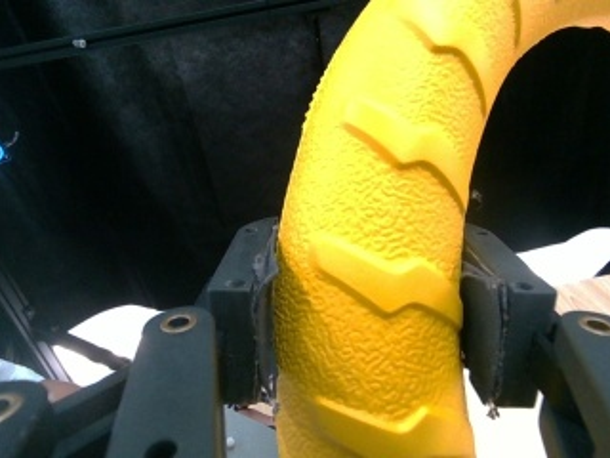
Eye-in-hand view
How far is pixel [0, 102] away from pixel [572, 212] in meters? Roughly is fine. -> About 1.73 m
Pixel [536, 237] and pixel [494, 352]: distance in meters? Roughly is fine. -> About 1.52 m
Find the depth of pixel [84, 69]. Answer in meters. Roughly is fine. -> About 1.06 m
